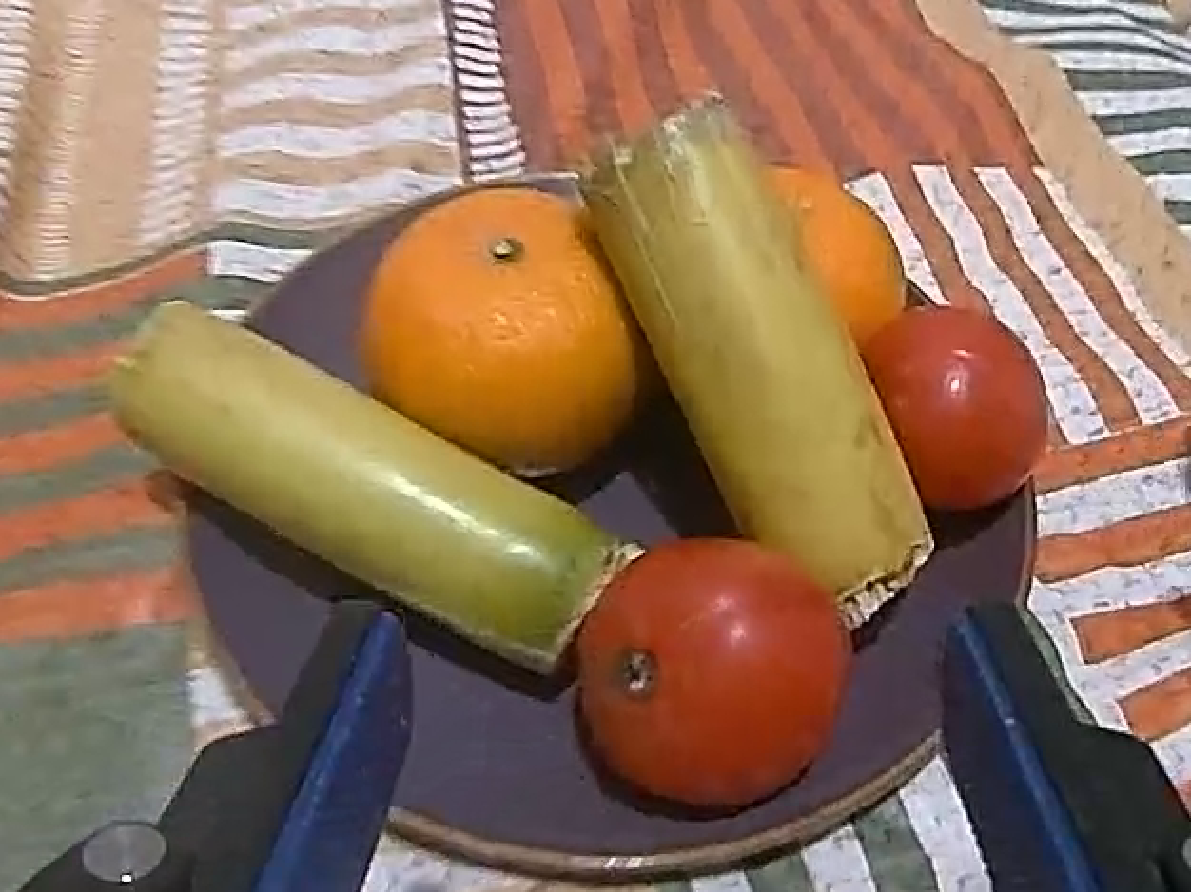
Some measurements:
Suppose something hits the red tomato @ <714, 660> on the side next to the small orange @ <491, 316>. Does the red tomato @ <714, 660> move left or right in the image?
right
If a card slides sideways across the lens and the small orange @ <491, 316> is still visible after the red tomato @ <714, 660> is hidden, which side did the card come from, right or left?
right
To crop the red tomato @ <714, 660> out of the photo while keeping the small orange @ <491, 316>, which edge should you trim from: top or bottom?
bottom
